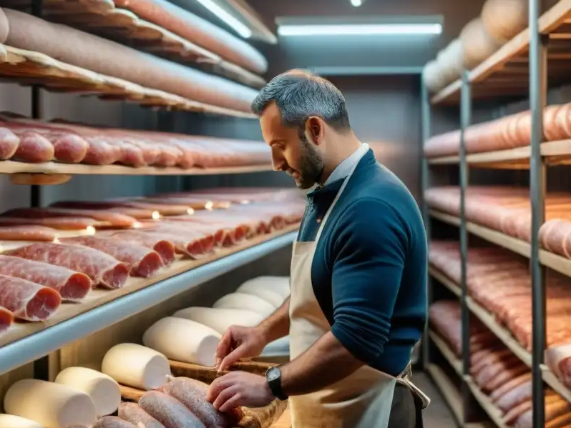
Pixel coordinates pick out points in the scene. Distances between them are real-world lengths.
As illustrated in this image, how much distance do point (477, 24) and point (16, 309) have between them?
3494 mm

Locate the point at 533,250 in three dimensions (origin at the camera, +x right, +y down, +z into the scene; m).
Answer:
(1.08, 0.16, 3.16)

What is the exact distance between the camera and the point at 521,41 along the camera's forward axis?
10.9 ft

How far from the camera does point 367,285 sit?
5.97ft

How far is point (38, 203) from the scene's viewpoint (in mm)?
3201

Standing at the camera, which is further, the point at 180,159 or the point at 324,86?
the point at 180,159

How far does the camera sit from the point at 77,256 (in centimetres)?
224

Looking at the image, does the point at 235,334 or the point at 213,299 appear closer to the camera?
the point at 235,334

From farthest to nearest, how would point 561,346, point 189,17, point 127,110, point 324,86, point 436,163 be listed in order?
point 436,163, point 127,110, point 189,17, point 561,346, point 324,86

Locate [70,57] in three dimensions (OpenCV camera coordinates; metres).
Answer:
(-0.79, -0.58, 2.73)

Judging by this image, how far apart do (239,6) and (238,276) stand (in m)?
2.01

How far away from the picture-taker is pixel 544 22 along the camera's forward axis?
2.98 meters

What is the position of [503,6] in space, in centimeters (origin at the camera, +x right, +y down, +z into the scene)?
(109, -104, 361)

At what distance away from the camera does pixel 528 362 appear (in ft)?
10.6

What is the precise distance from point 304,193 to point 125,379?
3116 millimetres

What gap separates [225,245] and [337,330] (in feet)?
5.13

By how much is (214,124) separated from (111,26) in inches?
127

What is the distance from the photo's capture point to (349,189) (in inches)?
81.3

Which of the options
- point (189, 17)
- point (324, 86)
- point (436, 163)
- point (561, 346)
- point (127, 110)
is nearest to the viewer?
point (324, 86)

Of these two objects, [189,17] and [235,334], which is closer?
[235,334]

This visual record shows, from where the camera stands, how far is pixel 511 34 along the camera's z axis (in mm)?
3761

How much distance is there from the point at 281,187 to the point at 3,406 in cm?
423

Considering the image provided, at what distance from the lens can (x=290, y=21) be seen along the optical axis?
483 centimetres
